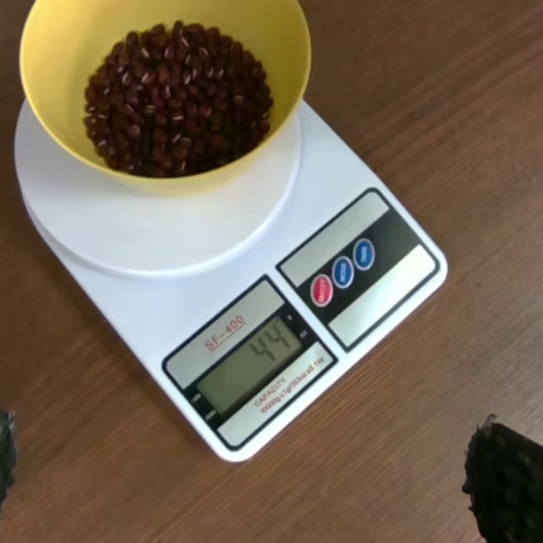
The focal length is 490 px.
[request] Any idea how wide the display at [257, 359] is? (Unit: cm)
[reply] 1.9
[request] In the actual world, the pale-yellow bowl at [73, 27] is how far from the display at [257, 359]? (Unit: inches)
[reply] 6.9
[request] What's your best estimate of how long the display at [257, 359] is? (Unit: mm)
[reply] 51
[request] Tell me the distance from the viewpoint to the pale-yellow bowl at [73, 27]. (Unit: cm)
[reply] 22.0
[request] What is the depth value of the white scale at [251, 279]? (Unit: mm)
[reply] 243
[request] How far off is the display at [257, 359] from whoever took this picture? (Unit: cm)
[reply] 23.8
